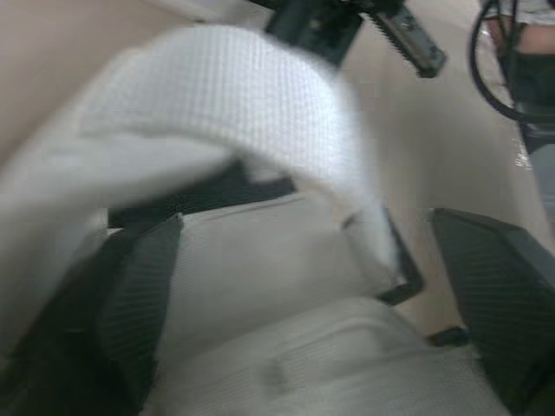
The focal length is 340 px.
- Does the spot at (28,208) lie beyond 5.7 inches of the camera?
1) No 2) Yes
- 1
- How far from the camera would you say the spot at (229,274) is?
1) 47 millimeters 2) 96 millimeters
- 2
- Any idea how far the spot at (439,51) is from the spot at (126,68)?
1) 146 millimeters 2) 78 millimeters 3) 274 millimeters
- 1
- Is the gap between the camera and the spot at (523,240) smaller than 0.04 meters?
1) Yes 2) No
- 2
